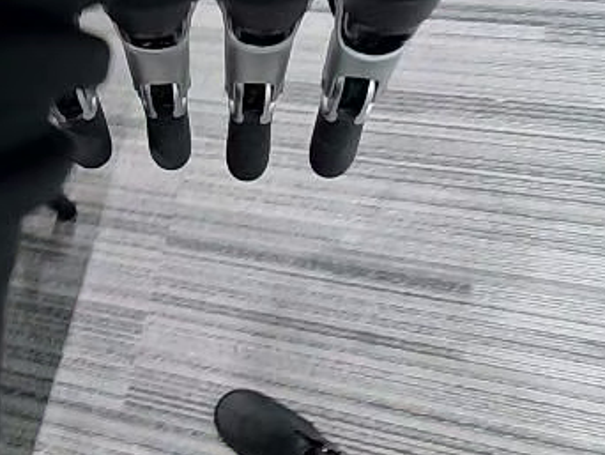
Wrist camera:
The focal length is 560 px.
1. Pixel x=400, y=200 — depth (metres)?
0.611 m
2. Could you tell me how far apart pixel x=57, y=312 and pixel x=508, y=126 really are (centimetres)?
51.5 cm
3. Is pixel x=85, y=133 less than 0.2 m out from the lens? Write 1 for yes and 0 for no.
1
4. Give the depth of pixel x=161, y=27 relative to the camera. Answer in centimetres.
12.3 cm
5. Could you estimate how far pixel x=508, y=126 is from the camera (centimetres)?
63.9 cm
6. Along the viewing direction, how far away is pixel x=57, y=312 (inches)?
22.5 in
